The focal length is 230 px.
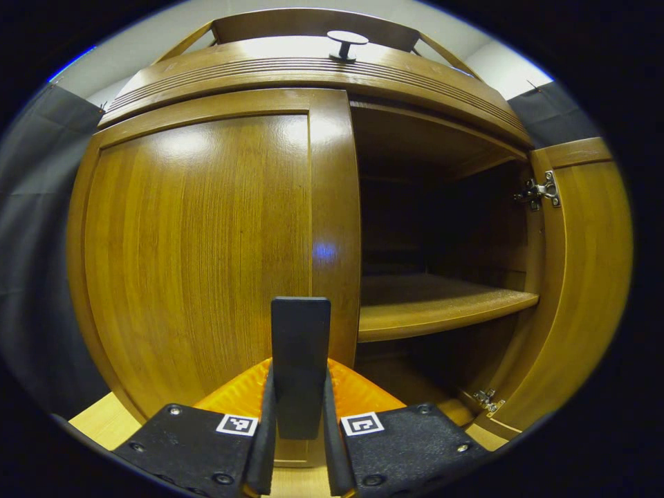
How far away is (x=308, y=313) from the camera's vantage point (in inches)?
4.05

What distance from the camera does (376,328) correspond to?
16.4cm

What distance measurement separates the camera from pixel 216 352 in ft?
0.44

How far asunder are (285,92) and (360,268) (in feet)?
0.56

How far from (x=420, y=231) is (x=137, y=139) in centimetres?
58.1

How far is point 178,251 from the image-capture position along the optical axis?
0.13m

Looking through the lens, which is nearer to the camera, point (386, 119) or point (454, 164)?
point (386, 119)

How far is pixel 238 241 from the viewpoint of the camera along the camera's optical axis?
0.450ft

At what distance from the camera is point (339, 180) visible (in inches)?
5.74

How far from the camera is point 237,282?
13.8 cm

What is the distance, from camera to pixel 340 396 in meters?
0.08

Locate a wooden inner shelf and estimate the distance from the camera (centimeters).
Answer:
[440, 311], 20.1 centimeters

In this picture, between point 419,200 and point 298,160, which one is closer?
point 298,160

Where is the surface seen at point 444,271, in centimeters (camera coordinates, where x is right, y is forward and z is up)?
(25.2, 44.7, -5.5)

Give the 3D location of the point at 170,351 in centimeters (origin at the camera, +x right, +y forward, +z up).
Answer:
(-12.9, 12.8, -9.7)

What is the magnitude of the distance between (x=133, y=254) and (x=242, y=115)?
0.15m

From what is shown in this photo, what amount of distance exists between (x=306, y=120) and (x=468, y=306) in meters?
0.26

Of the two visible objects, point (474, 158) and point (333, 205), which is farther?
point (474, 158)
